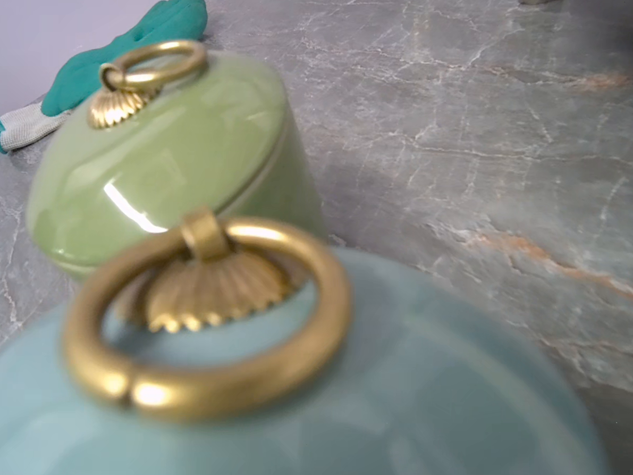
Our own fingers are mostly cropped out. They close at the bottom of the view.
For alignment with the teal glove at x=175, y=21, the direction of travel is left.
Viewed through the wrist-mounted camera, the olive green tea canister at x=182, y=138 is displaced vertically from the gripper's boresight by 74 millimetres up.
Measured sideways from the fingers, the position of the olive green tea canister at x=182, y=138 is 23 millimetres to the left.
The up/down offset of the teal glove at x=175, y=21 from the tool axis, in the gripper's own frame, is 122 millimetres up.
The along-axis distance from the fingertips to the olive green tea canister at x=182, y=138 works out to 21 millimetres.
